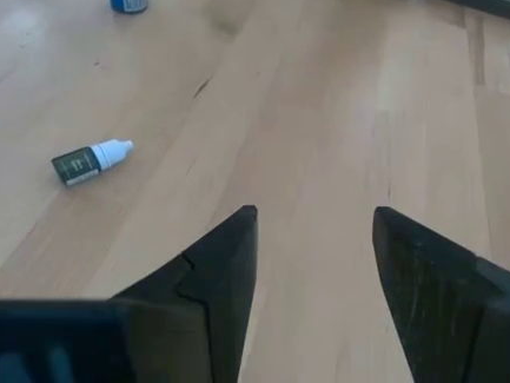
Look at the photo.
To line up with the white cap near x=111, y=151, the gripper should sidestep left.
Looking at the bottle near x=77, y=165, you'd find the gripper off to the right in this shot.
